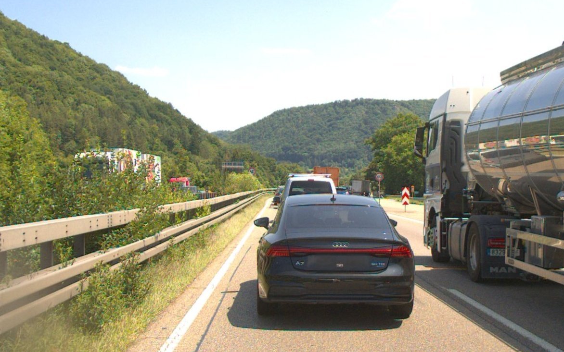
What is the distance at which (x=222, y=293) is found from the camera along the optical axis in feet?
36.2

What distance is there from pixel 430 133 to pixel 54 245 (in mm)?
10836

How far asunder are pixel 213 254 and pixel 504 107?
23.1ft

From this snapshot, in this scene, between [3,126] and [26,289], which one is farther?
[3,126]

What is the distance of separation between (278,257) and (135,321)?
161 centimetres

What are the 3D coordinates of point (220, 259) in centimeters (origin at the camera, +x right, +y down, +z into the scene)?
(-126, 164, 1599)

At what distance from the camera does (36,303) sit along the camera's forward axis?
6461mm

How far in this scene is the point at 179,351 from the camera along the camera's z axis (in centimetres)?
711

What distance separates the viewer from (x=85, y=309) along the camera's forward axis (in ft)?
24.2

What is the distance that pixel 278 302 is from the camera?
8.62 m

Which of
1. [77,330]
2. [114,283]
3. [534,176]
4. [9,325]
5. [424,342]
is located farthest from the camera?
[534,176]

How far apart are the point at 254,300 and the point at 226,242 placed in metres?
9.86

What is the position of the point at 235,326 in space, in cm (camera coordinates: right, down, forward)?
(-50, 155, 837)

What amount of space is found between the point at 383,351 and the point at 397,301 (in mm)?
1168

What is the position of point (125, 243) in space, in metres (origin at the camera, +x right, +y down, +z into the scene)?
(-2.19, 0.90, 10.89)

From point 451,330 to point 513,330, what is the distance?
71 centimetres

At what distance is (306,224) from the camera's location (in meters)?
8.45

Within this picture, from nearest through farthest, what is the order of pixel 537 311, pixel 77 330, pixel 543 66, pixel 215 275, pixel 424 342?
pixel 77 330 → pixel 424 342 → pixel 537 311 → pixel 543 66 → pixel 215 275

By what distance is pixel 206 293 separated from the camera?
1101cm

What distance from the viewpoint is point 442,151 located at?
1609 centimetres

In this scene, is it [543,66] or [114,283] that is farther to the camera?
[543,66]

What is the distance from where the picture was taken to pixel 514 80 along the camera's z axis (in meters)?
13.1

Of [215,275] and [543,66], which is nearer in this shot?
[543,66]
